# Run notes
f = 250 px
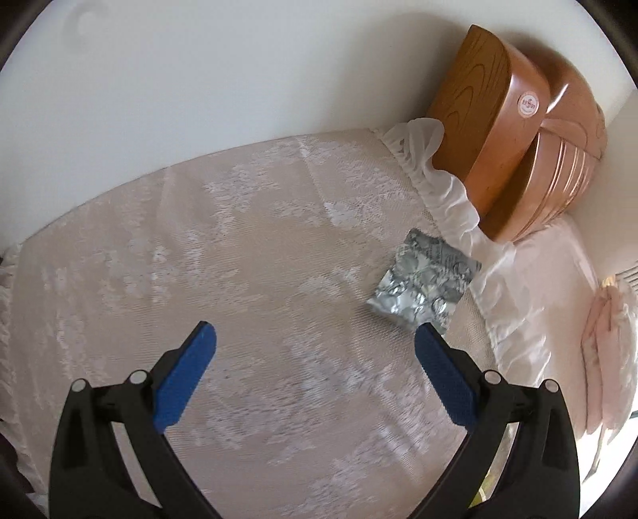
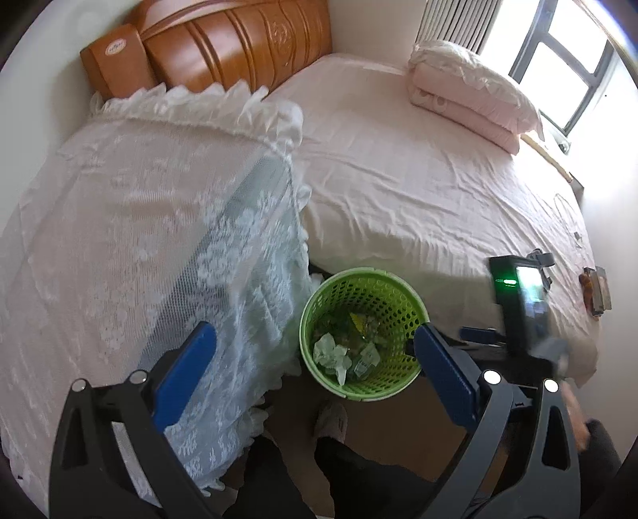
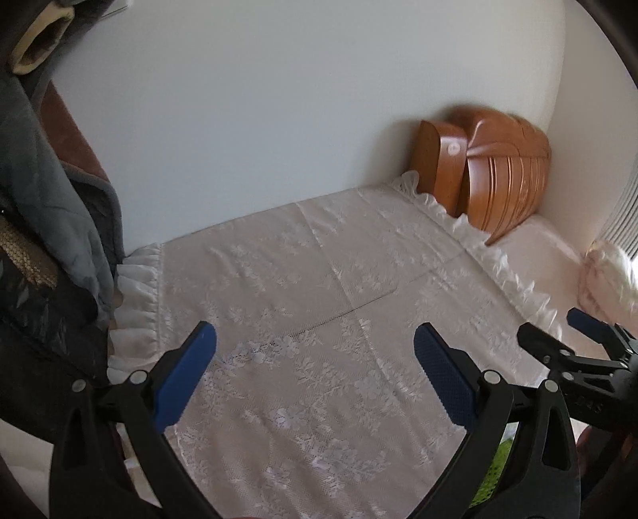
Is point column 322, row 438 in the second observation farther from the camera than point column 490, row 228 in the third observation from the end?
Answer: Yes.
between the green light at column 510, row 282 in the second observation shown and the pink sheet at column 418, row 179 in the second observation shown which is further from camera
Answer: pink sheet
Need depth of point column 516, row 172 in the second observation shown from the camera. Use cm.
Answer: 82.2
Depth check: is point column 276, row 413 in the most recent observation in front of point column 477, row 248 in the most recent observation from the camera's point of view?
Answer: Yes.
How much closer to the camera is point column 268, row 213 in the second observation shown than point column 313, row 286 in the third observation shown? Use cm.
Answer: 12.3
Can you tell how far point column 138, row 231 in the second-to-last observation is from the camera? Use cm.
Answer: 19.1
